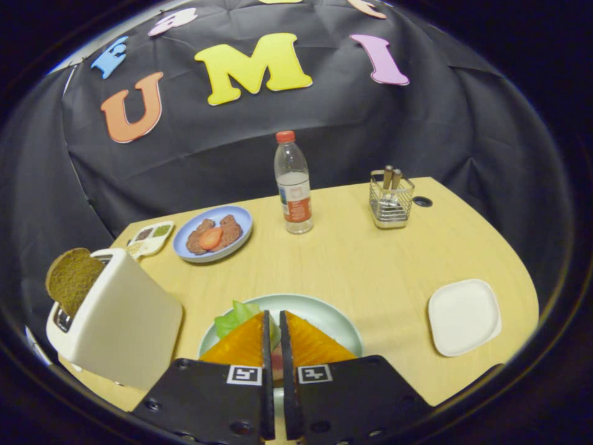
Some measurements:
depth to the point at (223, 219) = 49.8 cm.
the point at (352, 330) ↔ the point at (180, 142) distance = 77.0 cm.
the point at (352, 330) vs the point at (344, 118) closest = The point at (352, 330).
